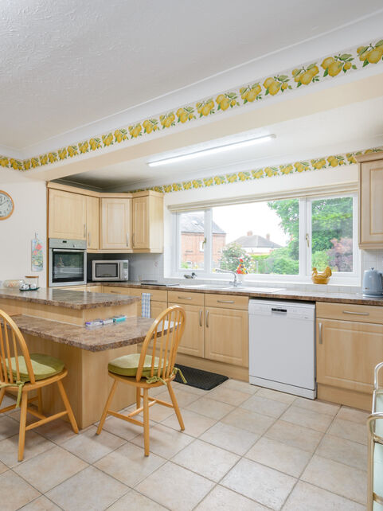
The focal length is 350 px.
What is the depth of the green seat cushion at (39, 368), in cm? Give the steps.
Edge pixels: (11, 370), (62, 362)
Actual size ≈ 36.0 cm
Size in pixels = sqrt((62 - 11)^2 + (370 - 362)^2) = 52 px
Distance = focal length * actual size / size in pixels = 350 * 36.0 / 52 = 242.3 cm
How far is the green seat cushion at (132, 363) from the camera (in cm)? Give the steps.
Edge pixels: (108, 363), (158, 367)
Actual size ≈ 34.7 cm
Size in pixels = sqrt((158 - 108)^2 + (367 - 363)^2) = 50 px
Distance = focal length * actual size / size in pixels = 350 * 34.7 / 50 = 242.9 cm
